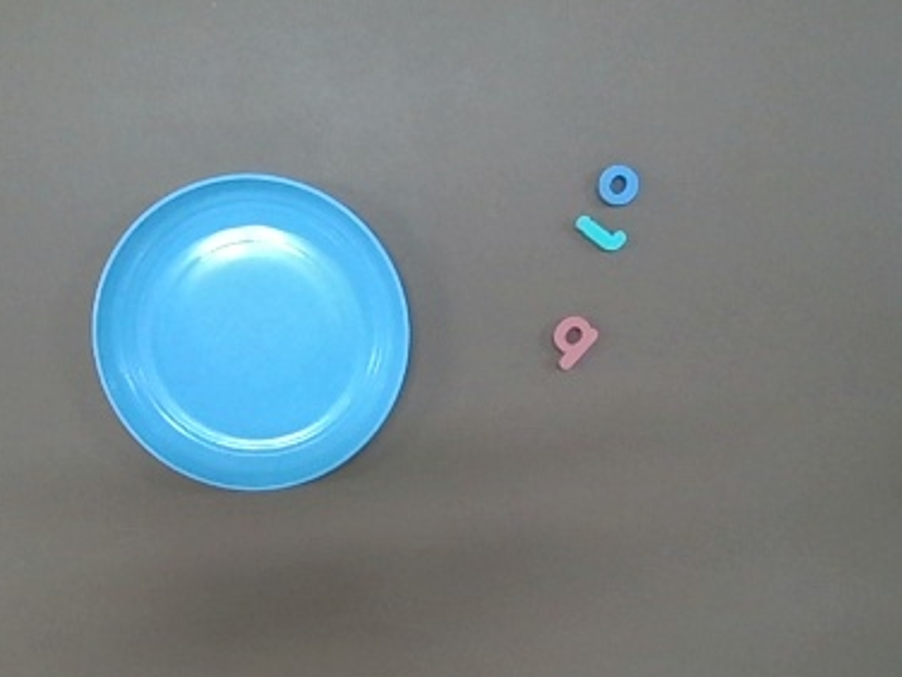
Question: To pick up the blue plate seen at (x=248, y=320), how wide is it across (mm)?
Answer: 197 mm.

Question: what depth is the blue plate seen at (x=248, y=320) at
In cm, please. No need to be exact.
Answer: 60 cm.

